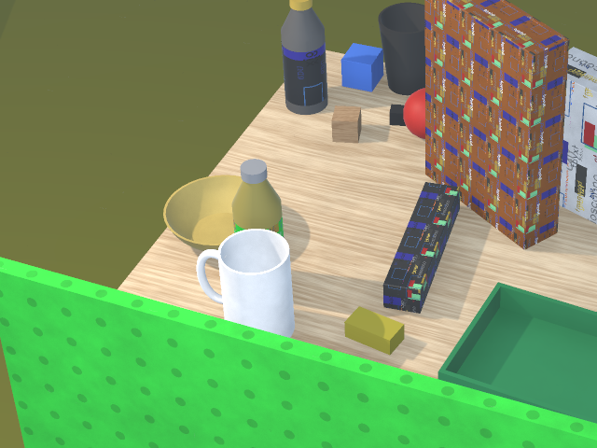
The camera's distance to the block near column 396, row 115 is greater than its distance to the spot at pixel column 443, row 336 by 0.31m.
The z-distance from the camera to the cube near column 346, row 124 is 2.17m.
The cube near column 346, row 124 and the mug near column 256, row 290 sit about 0.41m from each other.
Looking at the mug near column 256, row 290 and the spot at pixel column 373, row 7, the camera sits closer to the mug near column 256, row 290.
In this image, the depth of the spot at pixel column 341, row 43 is roughly 3.93m.
From the lens, the spot at pixel column 408, row 25 is about 2.27m away.
The spot at pixel column 447, row 360 and the spot at pixel column 386, row 71 differ in depth, and the closer of them is the spot at pixel column 447, row 360.
By my estimate, the spot at pixel column 590, row 163 is 1.98m from the camera.
